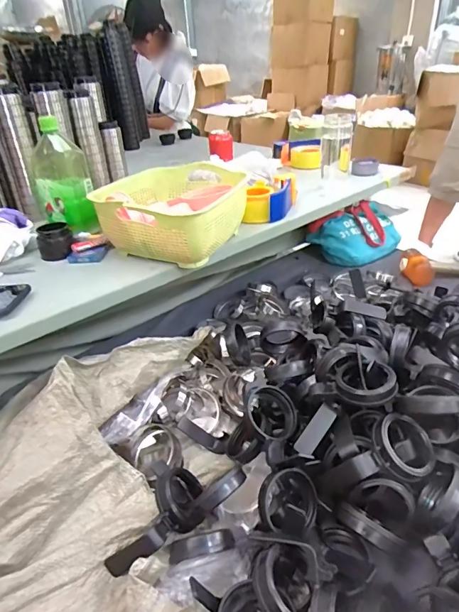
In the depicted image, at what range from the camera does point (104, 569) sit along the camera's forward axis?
439 mm

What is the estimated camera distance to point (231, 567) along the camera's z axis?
1.449ft

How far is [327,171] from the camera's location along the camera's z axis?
95.0cm

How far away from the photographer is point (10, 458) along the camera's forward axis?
1.503 ft

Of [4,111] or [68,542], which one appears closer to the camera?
[68,542]

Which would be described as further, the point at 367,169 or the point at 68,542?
the point at 367,169

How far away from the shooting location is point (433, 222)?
5.746ft

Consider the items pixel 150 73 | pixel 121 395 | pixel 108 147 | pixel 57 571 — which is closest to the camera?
pixel 57 571

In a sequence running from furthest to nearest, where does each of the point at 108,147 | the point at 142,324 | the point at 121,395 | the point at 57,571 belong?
1. the point at 108,147
2. the point at 142,324
3. the point at 121,395
4. the point at 57,571

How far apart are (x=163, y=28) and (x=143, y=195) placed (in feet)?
4.640

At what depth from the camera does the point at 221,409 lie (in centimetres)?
61.3

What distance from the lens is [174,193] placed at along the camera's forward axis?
0.832 m

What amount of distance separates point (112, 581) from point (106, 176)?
2.848 feet

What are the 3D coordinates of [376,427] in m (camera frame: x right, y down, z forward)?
(0.161, 0.133, 0.446)

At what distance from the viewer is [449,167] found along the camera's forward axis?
1.590m

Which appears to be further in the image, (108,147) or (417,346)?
(108,147)

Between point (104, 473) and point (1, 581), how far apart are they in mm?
136

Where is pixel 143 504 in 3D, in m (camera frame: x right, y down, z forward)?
(-0.102, 0.234, 0.480)

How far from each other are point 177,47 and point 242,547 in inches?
82.28

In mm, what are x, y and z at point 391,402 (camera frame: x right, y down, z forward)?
(188, 113, 474)

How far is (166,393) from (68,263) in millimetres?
282

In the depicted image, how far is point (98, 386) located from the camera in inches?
21.87

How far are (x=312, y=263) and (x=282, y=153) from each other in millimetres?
355
